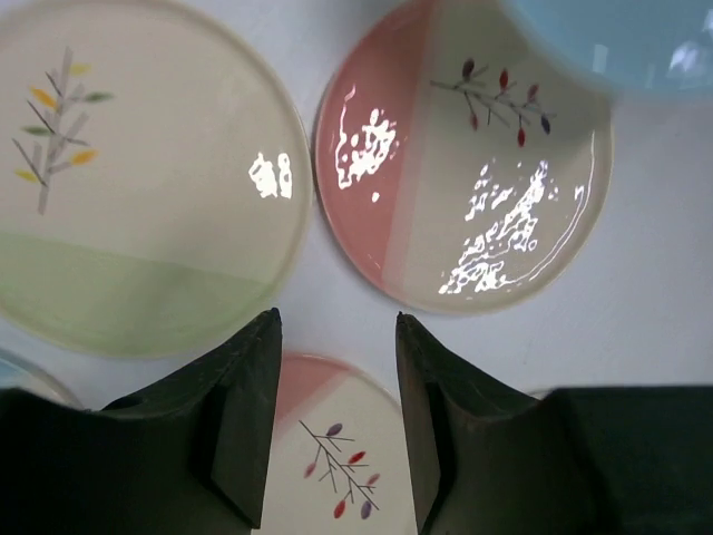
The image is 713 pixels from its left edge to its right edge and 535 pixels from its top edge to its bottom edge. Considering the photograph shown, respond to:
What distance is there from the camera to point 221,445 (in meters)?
0.082

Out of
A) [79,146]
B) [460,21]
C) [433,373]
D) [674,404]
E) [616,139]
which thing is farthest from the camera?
[616,139]

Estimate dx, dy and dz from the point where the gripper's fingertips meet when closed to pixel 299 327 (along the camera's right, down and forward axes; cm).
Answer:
(-3.4, 2.1, 14.1)

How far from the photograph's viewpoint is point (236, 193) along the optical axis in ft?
0.887

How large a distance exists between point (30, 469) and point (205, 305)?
0.246 m

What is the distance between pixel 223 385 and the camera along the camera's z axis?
3.34 inches

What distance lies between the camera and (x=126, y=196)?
25.9 cm

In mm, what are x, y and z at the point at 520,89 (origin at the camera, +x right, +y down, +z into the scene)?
(109, -122, 297)

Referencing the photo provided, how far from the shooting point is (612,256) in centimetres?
32.8

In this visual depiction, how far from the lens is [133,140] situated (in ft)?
0.839

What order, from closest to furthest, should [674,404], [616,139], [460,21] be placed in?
[674,404]
[460,21]
[616,139]

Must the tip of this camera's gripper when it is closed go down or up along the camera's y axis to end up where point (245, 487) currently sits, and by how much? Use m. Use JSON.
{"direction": "down", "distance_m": 0.032}

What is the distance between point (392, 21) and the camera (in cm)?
27.3

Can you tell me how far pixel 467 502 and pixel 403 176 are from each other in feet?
0.800

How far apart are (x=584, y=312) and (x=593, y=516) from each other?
0.333 m

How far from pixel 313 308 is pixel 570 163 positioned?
0.209 metres

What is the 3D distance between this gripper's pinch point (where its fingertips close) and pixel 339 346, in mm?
152

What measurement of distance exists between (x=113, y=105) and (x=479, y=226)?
0.242 metres

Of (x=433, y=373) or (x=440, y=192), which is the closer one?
(x=433, y=373)

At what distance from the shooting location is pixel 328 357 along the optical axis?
0.974ft

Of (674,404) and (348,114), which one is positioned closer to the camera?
(674,404)

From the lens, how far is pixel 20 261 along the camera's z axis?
0.253m

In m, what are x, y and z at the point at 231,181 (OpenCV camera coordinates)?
(-0.080, -0.054, 0.269)

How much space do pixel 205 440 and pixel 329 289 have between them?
0.712 ft

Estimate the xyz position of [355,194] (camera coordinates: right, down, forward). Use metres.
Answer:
(-0.003, -0.048, 0.285)

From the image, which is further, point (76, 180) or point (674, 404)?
point (76, 180)

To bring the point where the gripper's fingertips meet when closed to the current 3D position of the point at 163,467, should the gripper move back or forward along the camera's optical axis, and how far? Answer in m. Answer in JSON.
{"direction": "back", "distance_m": 0.091}
